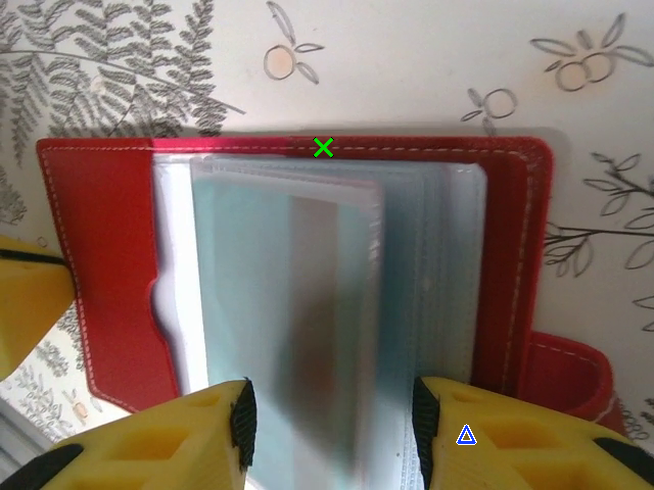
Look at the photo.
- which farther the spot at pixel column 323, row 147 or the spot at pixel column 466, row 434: spot at pixel column 323, row 147
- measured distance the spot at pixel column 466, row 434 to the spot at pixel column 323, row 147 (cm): 6.7
